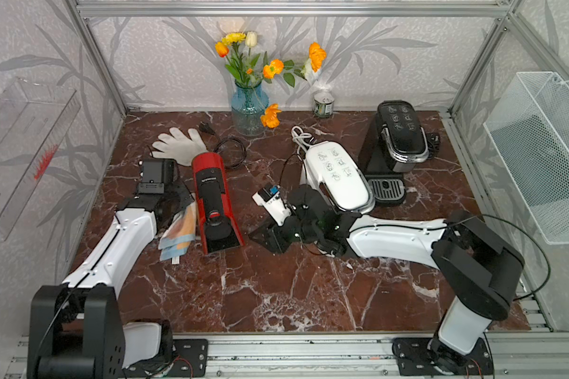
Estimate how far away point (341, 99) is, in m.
1.24
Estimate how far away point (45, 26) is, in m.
0.87
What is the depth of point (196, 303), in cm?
82.7
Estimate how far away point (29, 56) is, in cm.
81.2
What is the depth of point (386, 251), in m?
0.59
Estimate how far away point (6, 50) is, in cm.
74.6
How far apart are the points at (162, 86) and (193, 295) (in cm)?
69.0
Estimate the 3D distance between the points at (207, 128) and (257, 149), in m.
0.18
